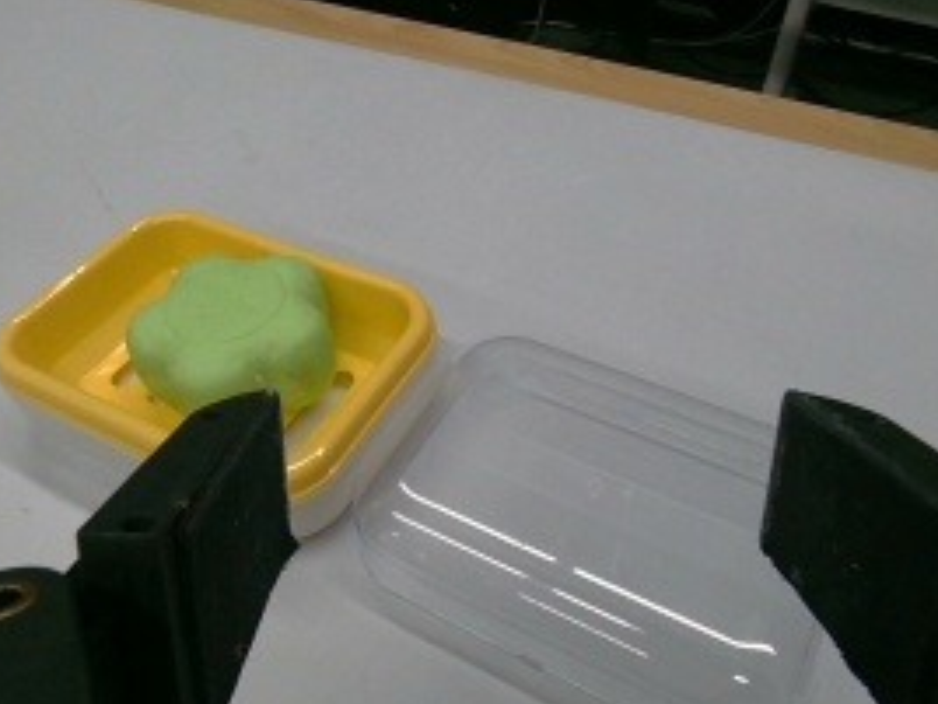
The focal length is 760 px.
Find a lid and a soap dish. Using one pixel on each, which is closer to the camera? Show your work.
Lid: pixel (596, 534), depth ≈ 23.1 cm
Soap dish: pixel (71, 337), depth ≈ 26.6 cm
Comparison: 23.1 < 26.6
Closer: lid
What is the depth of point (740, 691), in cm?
19.9
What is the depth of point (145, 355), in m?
0.231
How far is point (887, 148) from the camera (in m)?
0.367
